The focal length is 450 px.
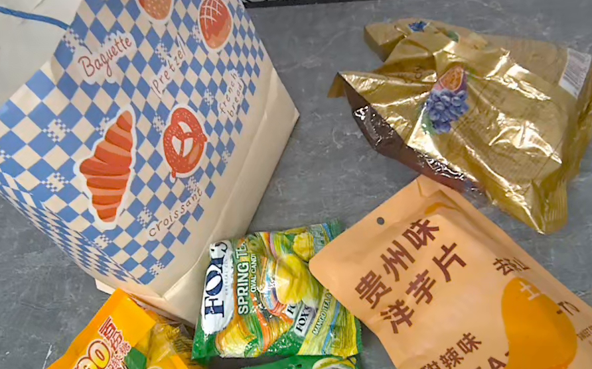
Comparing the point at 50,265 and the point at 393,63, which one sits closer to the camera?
the point at 393,63

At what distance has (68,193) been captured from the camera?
0.959 ft

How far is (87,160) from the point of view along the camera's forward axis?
29.2cm

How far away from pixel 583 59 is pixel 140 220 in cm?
43.3

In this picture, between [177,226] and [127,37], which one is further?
[177,226]

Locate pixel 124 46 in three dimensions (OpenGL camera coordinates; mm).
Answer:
(-121, 89, -317)

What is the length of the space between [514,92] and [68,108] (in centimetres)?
37.3

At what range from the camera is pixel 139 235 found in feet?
1.132

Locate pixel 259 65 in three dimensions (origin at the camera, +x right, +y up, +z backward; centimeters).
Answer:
(-4.0, 11.4, -48.1)

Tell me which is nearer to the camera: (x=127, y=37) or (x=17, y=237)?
(x=127, y=37)

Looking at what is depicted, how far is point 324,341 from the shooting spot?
37.9 centimetres

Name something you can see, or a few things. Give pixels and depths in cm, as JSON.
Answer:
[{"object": "orange pouch", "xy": [493, 335], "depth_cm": 34.3}, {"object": "gold foil pack", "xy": [478, 122], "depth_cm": 43.8}]

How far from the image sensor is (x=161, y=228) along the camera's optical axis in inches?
14.16

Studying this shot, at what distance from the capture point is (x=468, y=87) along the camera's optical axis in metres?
0.444

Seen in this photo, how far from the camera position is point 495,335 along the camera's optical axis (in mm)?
343

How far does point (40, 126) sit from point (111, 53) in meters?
0.071

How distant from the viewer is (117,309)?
1.304 feet

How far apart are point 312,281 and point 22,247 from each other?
41.5 cm
